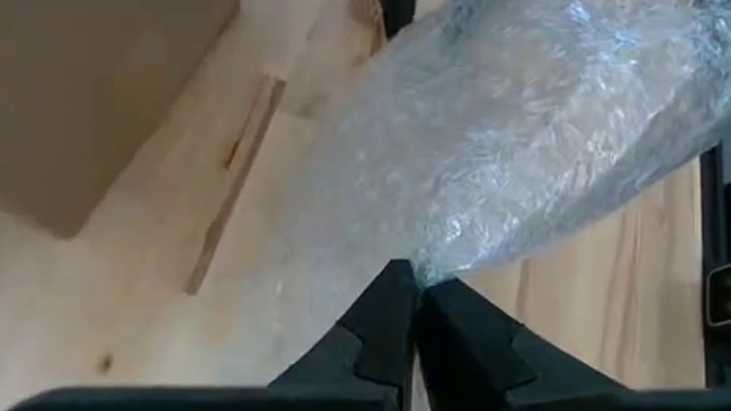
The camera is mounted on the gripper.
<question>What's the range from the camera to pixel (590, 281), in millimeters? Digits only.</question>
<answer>411</answer>
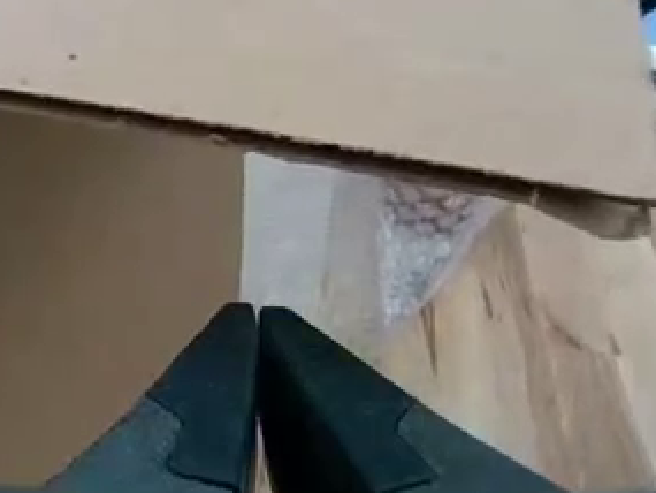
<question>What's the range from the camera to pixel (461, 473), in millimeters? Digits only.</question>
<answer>64</answer>
